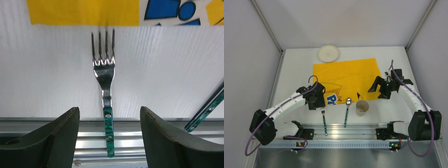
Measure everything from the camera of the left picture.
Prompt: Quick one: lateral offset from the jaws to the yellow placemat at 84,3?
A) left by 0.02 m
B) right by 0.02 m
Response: A

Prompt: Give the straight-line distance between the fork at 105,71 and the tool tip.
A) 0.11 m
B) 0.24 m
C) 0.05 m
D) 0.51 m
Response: C

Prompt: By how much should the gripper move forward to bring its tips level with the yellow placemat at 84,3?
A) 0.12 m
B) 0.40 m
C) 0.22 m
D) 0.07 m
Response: D

